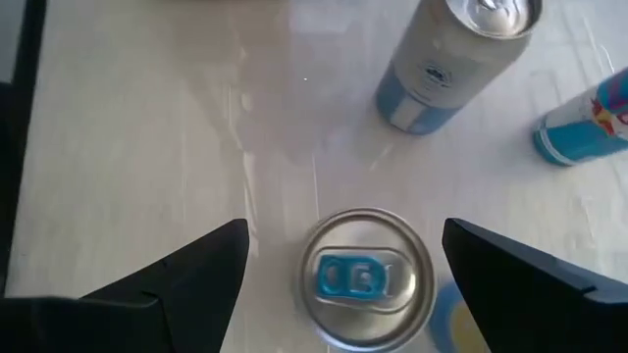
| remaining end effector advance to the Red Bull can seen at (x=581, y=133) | 140 mm |
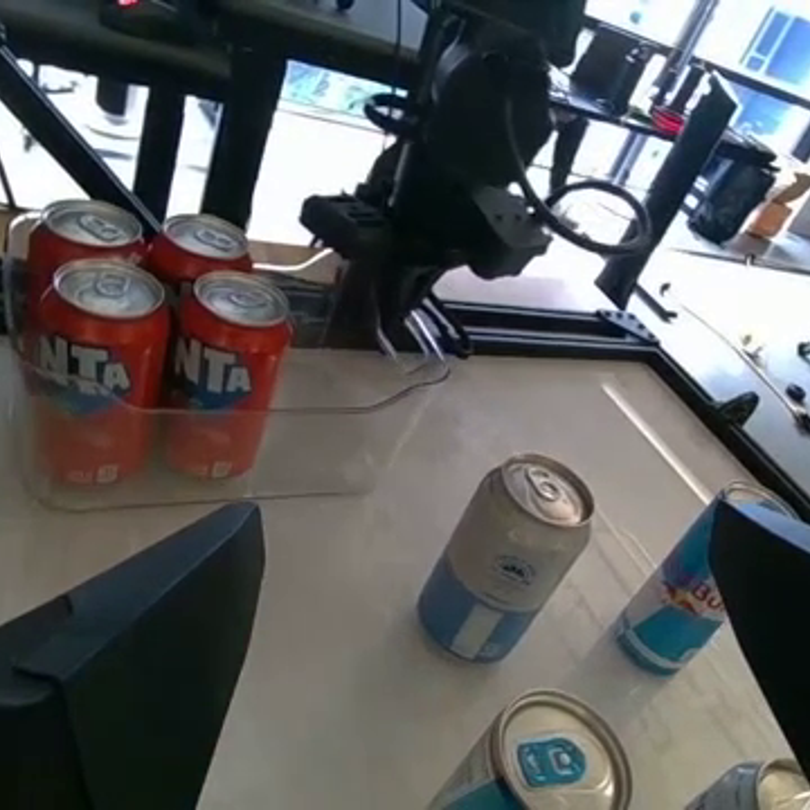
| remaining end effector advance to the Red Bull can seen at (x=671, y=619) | 285 mm |
